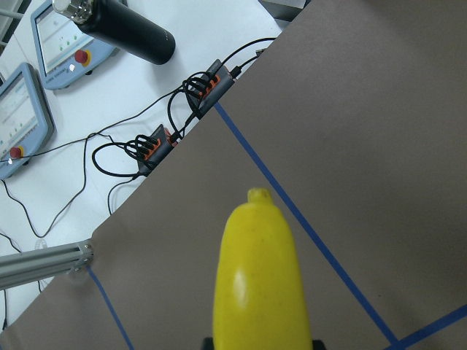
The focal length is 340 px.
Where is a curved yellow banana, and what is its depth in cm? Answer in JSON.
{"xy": [260, 308], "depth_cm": 12.3}
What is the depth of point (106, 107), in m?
0.814
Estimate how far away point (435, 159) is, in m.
0.380
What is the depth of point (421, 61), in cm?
38.7
